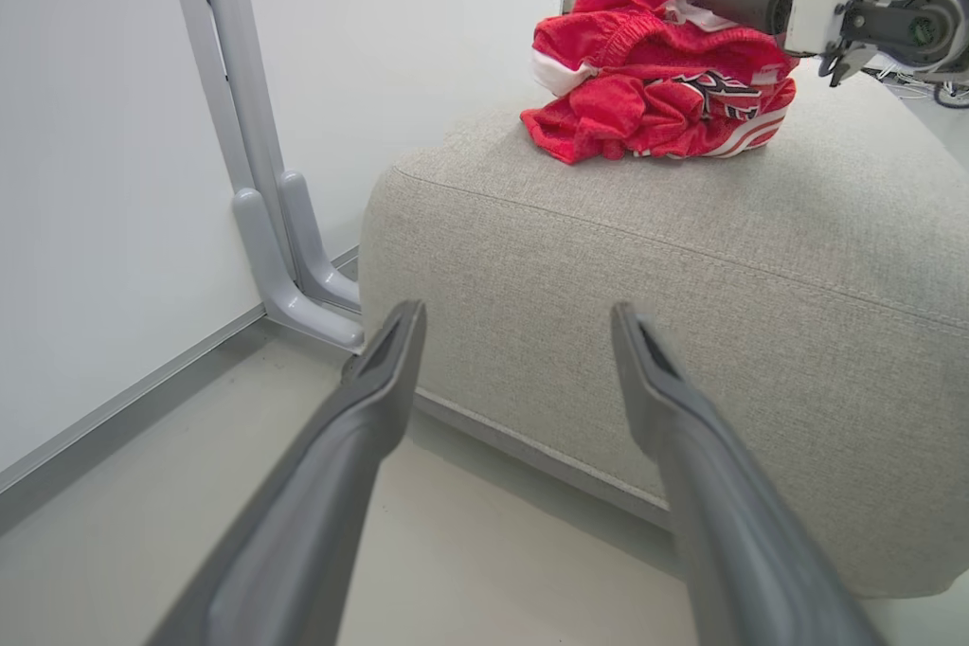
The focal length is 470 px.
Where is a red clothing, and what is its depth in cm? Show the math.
Location: (637, 116)
Edge pixels: (533, 64), (797, 64)
Span in the image = 797 - 533 = 264 px
True span ≈ 18.3 cm
Distance from the camera = focal length × true span / span in the image = 470 × 18.3 / 264 = 32.6 cm
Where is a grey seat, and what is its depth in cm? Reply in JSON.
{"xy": [703, 278], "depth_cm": 29.1}
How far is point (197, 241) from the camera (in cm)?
50.4
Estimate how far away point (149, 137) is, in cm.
43.0
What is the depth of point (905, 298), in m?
0.260
